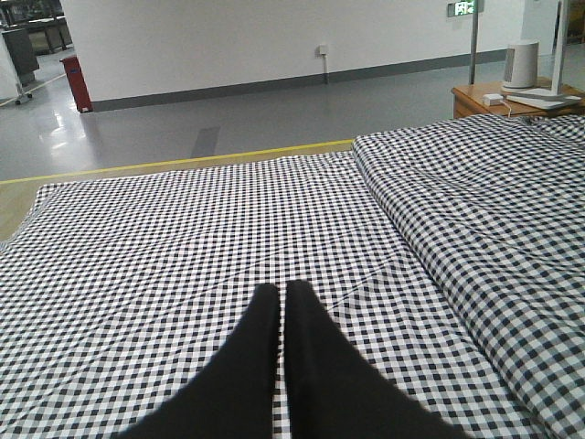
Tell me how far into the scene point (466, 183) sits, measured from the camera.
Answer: 104.9 cm
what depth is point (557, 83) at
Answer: 166.9 cm
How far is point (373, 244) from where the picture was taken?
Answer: 96.0 cm
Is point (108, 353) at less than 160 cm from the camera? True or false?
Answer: true
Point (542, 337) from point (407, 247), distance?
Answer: 36.8 cm
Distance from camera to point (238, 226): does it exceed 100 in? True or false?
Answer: false
